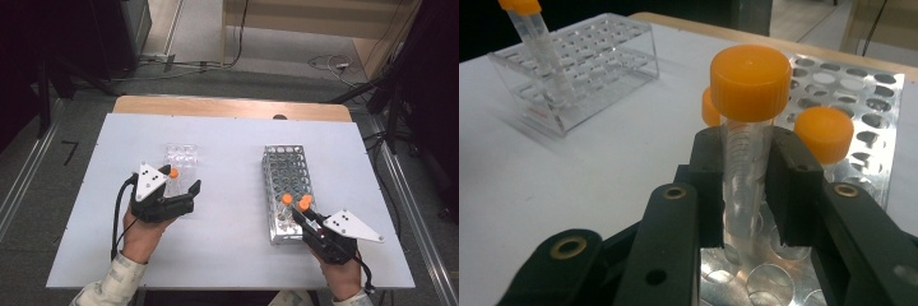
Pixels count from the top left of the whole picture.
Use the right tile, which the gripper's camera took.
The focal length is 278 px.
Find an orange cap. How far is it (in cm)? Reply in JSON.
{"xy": [750, 83], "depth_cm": 6.2}
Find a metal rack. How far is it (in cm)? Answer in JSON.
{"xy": [862, 96], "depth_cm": 21.7}
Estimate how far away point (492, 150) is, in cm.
28.0
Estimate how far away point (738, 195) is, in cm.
9.4
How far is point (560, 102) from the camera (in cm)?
27.9
